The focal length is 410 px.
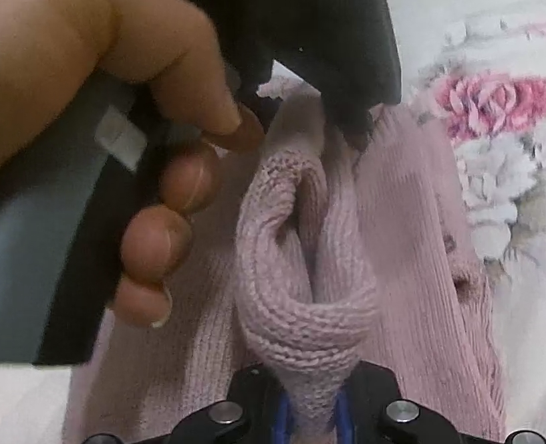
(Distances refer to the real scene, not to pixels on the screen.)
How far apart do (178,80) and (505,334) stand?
0.550 feet

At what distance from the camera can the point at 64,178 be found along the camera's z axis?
87 mm

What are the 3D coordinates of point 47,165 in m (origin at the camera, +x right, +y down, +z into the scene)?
(-0.051, -0.013, 0.082)

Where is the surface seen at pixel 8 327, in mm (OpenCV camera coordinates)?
(-59, 23, 75)

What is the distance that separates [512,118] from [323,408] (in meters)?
0.263

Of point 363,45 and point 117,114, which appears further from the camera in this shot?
point 363,45

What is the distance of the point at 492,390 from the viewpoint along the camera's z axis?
0.138 metres

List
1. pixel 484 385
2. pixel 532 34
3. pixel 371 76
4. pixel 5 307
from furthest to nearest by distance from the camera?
1. pixel 532 34
2. pixel 371 76
3. pixel 484 385
4. pixel 5 307

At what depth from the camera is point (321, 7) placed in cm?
12.9

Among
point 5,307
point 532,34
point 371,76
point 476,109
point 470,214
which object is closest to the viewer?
point 5,307

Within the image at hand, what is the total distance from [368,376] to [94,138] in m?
0.089

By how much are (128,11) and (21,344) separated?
78 millimetres

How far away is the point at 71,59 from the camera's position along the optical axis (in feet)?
0.241

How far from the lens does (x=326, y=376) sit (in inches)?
3.53

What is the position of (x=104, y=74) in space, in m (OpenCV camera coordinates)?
(-0.043, -0.037, 0.094)

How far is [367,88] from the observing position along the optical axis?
0.572 feet

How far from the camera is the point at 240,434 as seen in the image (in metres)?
0.077

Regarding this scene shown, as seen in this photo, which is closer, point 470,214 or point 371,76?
point 371,76

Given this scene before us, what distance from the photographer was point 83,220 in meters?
0.092

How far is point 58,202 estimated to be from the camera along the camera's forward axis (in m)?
0.086

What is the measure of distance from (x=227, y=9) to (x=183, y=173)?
0.187 feet

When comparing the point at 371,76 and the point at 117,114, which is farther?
the point at 371,76

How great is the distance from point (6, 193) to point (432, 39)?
45.2 centimetres
